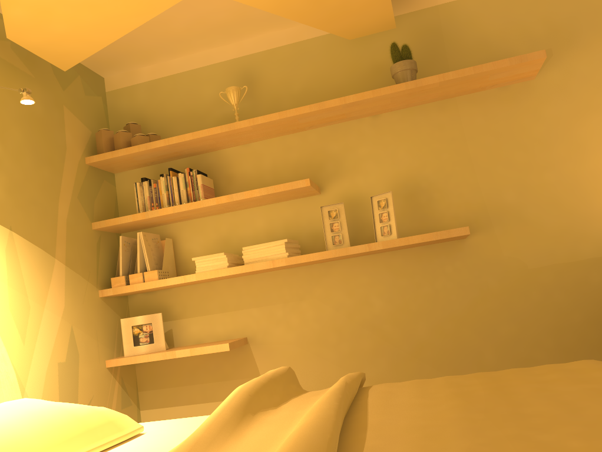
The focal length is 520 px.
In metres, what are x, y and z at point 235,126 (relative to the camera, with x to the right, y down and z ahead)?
(-0.36, -0.56, 2.93)

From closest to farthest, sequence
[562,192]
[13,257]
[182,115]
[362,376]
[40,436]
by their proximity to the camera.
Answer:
[40,436] < [362,376] < [13,257] < [562,192] < [182,115]

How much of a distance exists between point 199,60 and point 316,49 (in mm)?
761

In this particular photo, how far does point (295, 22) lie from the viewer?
3181mm

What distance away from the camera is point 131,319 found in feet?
9.94

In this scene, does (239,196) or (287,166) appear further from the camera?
(287,166)

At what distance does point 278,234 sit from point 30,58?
5.44ft

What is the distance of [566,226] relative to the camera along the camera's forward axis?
276 cm

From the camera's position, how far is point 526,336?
2.76 metres

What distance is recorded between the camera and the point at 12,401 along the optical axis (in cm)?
170

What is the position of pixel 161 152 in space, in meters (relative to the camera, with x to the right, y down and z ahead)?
(-0.84, -0.44, 3.14)

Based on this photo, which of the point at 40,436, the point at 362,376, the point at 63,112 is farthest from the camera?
the point at 63,112

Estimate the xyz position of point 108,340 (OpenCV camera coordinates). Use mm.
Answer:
(-1118, 662, 3028)

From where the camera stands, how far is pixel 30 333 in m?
2.46

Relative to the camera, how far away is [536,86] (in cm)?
287

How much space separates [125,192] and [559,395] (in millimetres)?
2818

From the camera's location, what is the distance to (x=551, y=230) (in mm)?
2779

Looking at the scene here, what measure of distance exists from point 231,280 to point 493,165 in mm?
1650

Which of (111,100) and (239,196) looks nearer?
(239,196)

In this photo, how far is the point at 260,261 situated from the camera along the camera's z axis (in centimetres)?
288

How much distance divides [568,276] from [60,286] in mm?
2654

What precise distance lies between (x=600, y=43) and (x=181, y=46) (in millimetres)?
2404

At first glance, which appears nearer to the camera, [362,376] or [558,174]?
[362,376]
